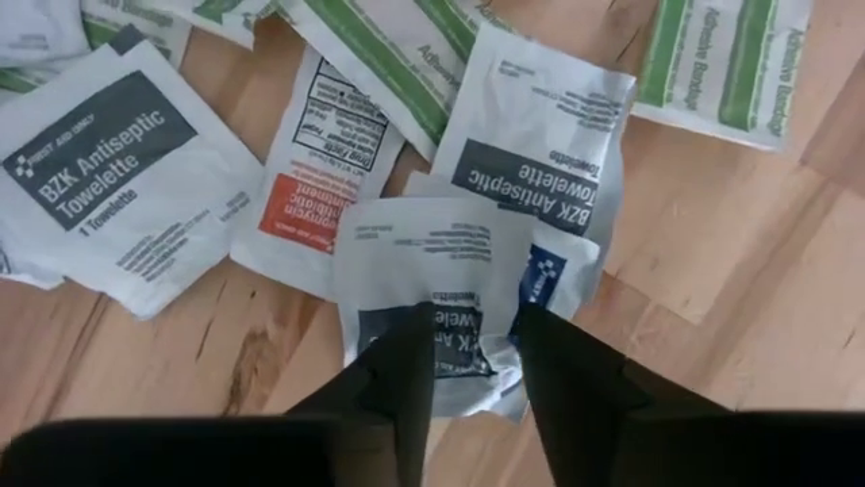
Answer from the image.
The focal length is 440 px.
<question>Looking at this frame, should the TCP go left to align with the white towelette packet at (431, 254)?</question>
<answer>Yes.</answer>
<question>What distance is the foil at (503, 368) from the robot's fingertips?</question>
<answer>About 1.4 cm.</answer>
